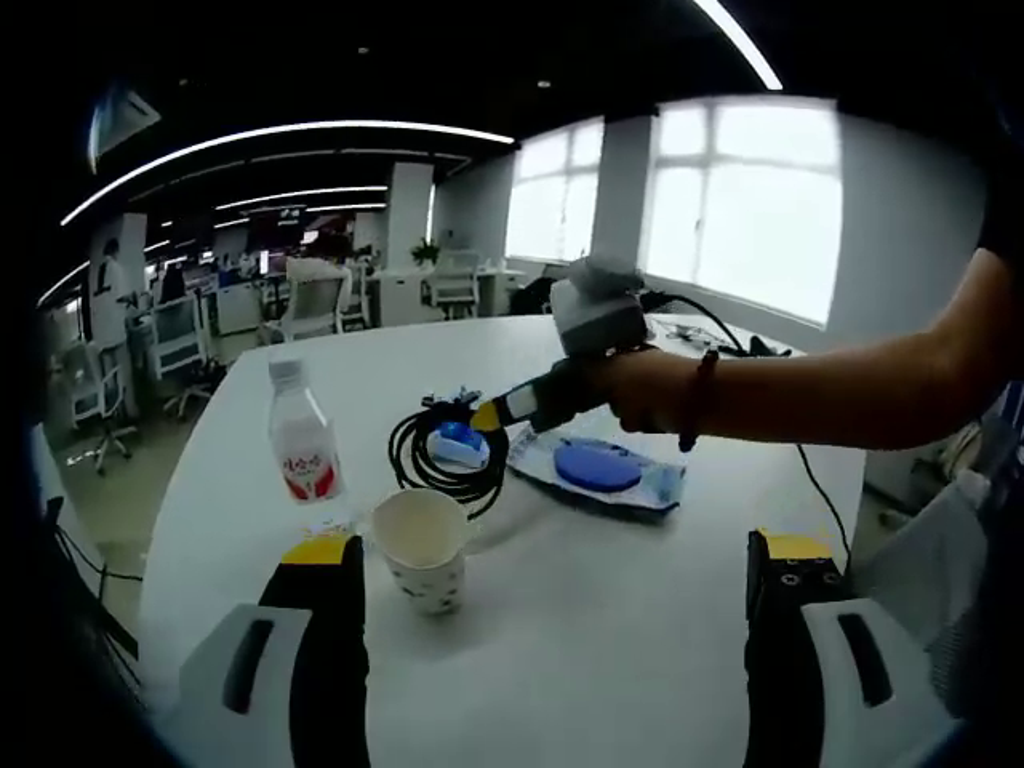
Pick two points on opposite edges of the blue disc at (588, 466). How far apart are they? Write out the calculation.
Physical size ≈ 10.4 cm
Opposite edges: (555, 465), (640, 470)
Size in pixels = √((640 - 555)² + (470 - 465)²) = 85 px
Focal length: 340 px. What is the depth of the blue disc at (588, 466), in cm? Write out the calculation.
Depth = focal length · physical size / size in pixels = 340 · 10.4 / 85 = 41.6 cm
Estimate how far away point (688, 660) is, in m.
0.181
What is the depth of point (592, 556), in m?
0.286
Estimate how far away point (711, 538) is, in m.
0.306
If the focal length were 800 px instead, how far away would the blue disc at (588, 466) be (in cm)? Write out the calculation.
Depth = focal length · physical size / size in pixels = 800 · 10.4 / 85 = 97.9 cm
